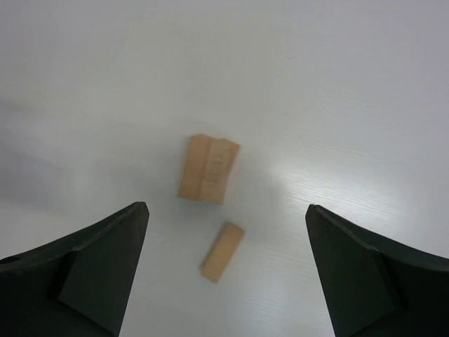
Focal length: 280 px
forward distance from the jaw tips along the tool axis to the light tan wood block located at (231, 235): 3.4 inches
